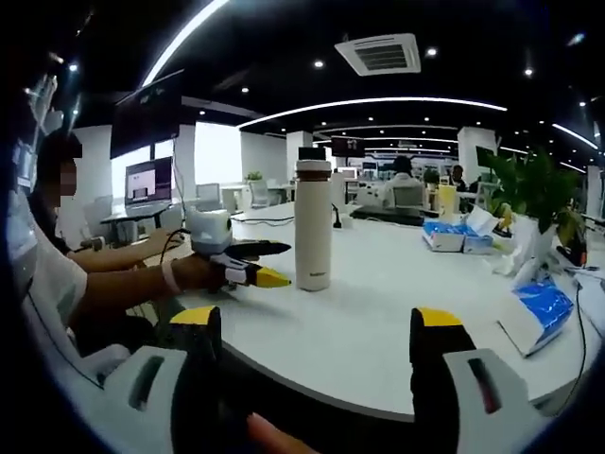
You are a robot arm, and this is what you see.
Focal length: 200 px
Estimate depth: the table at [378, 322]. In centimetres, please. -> 26
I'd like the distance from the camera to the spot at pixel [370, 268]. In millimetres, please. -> 431
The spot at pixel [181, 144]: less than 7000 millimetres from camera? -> Yes
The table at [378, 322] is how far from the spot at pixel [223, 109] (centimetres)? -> 533
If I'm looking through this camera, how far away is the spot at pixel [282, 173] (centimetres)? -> 680
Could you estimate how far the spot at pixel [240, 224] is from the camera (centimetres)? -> 86
